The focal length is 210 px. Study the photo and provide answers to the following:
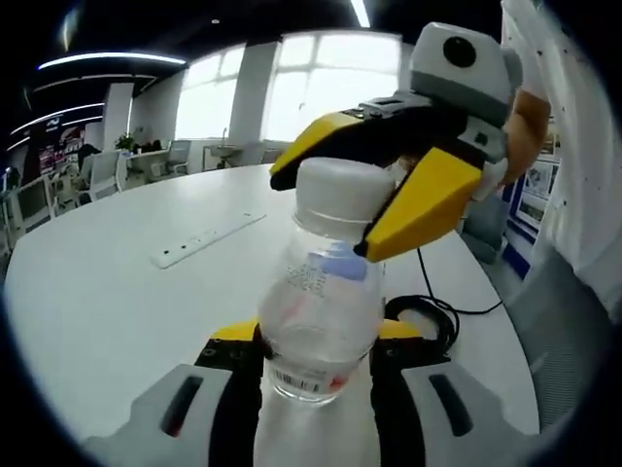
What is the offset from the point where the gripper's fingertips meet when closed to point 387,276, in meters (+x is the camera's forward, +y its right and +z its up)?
(0.199, 0.122, -0.026)

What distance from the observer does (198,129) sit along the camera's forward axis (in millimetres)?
2997

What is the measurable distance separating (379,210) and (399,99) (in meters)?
0.09

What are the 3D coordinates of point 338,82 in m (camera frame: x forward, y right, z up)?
(2.070, 0.280, 1.871)

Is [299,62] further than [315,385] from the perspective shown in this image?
Yes

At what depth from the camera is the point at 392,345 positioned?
0.247 ft

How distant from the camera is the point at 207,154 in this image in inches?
105.32

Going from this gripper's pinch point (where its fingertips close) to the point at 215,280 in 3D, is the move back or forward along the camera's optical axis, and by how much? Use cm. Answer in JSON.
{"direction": "forward", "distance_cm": 12.4}

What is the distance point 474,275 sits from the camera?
35.4 cm

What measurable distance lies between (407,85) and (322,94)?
1086 millimetres

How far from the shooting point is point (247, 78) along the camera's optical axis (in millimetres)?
2344

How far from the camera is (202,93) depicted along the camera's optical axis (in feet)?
8.94

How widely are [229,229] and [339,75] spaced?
2.60 metres

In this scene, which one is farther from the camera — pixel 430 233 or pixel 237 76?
pixel 237 76

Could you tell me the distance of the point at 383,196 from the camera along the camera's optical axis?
0.207 feet

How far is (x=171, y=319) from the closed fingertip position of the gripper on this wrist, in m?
0.17

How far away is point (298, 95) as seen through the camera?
229.5 centimetres

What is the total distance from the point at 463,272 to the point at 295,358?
44.2 centimetres

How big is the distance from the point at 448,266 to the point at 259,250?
40.0 cm

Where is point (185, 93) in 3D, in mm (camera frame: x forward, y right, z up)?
(2826, -2689, 2807)

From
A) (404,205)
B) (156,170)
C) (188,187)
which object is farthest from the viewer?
(156,170)

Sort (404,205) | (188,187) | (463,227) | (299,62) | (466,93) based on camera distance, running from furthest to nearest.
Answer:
1. (299,62)
2. (463,227)
3. (188,187)
4. (466,93)
5. (404,205)

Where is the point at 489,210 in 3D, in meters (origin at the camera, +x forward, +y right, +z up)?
(1.526, 1.766, 0.209)

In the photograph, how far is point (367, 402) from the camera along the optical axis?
0.13 m

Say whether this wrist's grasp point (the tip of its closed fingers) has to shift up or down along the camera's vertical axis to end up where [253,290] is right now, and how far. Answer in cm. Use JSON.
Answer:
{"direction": "down", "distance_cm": 2.6}

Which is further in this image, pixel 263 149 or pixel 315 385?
pixel 263 149

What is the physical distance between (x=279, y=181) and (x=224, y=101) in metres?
3.67
